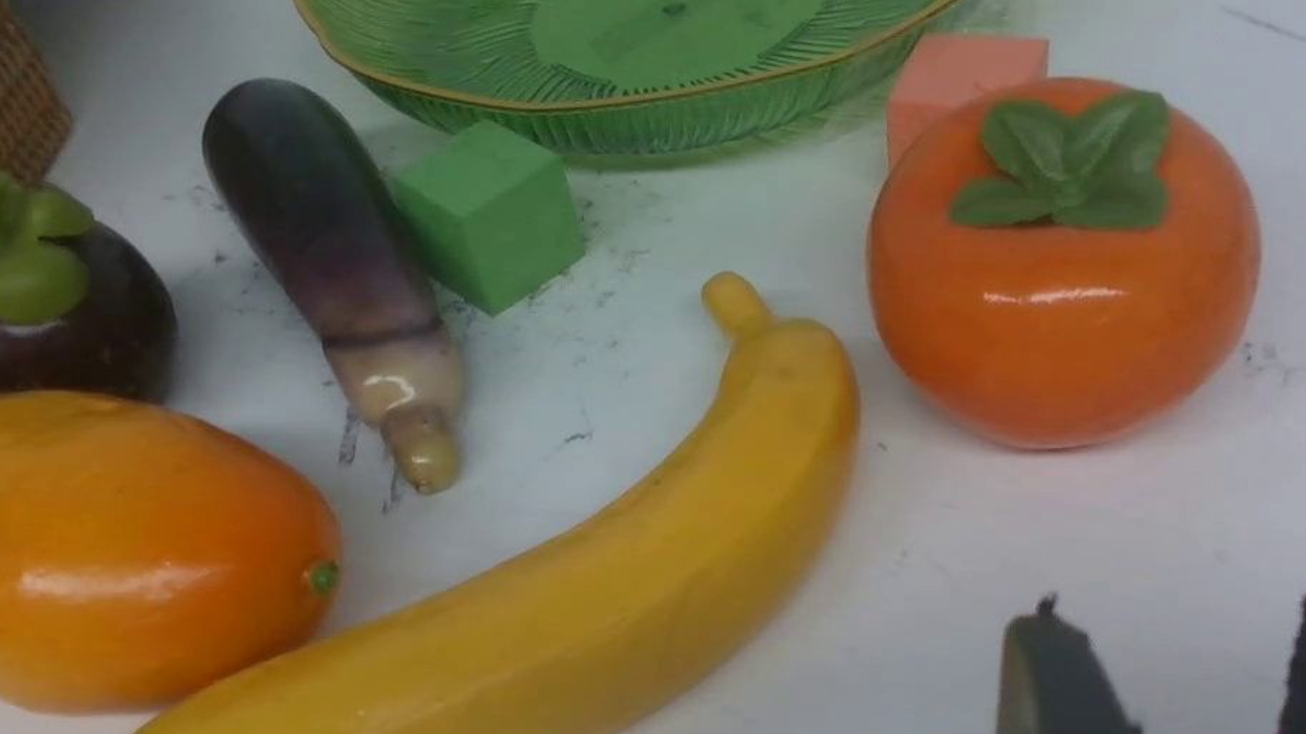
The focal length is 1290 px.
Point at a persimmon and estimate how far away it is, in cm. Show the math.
Pixel: (1062, 225)
Edge pixels: (927, 394), (1198, 123)
Size in pixels = √((1198 - 927)² + (394 - 123)²) = 383 px
Actual size ≈ 8.1 cm
Distance from the camera = focal length × actual size / size in pixels = 1290 × 8.1 / 383 = 27.3 cm
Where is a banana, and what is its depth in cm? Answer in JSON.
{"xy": [432, 704], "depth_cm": 22.5}
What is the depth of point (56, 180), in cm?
45.4
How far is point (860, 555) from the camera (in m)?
0.28
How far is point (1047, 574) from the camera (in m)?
0.27
